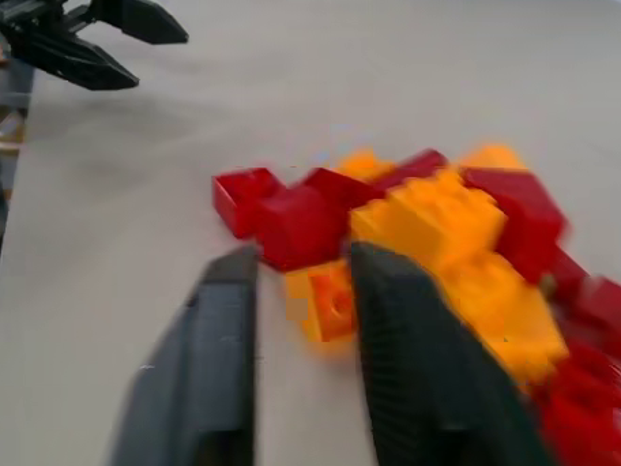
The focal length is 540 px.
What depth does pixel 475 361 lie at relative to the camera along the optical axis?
2.65 inches

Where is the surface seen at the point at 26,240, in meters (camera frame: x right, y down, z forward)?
(-0.147, 0.004, 0.269)

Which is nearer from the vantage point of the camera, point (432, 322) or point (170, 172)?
point (432, 322)

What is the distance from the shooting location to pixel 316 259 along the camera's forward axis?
0.830 feet

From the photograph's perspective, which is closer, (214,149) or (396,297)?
(396,297)

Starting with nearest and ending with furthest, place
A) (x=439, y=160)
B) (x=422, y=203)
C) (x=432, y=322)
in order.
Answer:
1. (x=432, y=322)
2. (x=422, y=203)
3. (x=439, y=160)

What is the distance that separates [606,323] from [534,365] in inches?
1.94

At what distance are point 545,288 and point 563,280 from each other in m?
0.012

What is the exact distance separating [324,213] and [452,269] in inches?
2.83

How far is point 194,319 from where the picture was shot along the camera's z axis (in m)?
0.070

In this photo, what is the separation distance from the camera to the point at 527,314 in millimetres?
211

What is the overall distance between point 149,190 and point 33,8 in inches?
5.16

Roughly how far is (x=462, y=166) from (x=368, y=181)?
0.047m

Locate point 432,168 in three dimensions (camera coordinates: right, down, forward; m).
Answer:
(0.065, -0.035, 0.294)

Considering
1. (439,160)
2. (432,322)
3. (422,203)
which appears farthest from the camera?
(439,160)

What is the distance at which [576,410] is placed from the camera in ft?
0.608

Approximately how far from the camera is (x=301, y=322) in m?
0.229

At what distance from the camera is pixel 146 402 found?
0.062 metres

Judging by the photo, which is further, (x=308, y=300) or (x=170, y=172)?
(x=170, y=172)

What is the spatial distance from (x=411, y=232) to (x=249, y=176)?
10.5 centimetres

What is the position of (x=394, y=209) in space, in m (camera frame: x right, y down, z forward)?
(0.033, -0.009, 0.216)

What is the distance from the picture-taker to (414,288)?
78mm

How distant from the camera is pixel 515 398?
0.064 m
